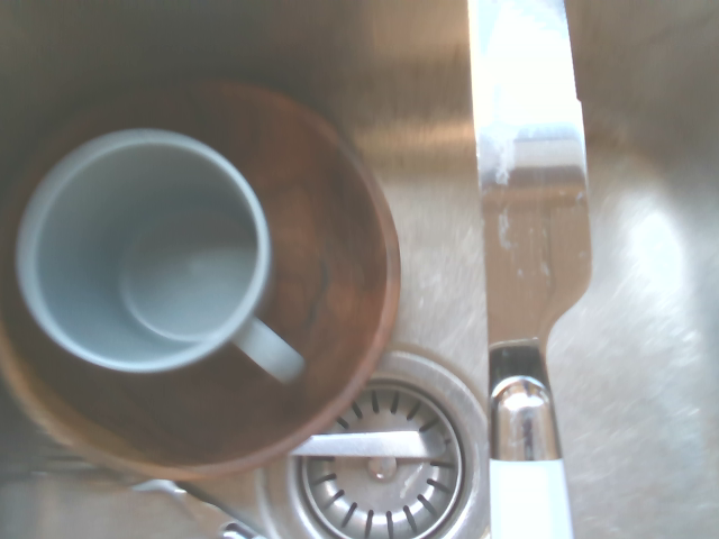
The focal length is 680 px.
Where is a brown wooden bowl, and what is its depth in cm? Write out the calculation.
Location: (214, 416)
Endpoints: (199, 82), (199, 476)
Size in the image = 476 - 82 = 394 px
True size ~ 17.0 cm
Depth = focal length * true size / size in the image = 680 * 17.0 / 394 = 29.3 cm
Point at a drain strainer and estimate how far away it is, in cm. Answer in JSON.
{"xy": [363, 499], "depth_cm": 30.7}
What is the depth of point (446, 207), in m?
0.33
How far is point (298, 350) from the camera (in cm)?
31.4
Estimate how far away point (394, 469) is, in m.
0.31
